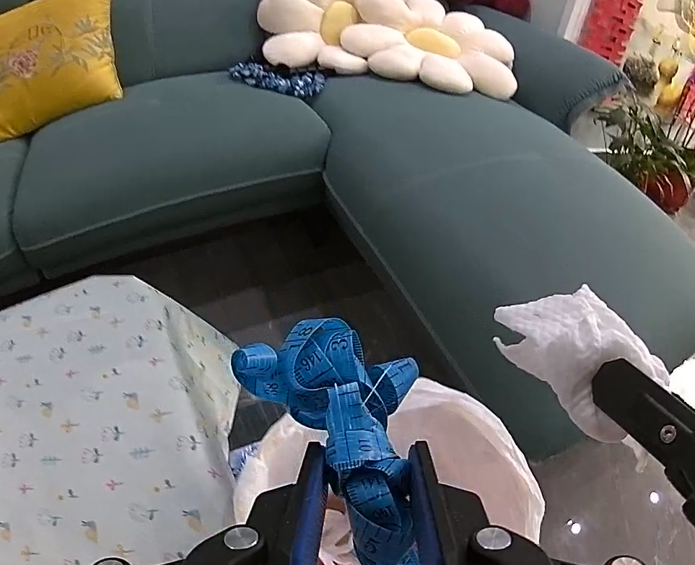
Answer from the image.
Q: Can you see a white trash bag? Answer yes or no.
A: yes
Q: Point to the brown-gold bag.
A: not found
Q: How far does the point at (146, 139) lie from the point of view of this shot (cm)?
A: 83.7
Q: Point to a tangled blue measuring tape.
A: (343, 404)
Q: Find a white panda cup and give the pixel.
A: not in view
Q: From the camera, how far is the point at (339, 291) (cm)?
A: 113.8
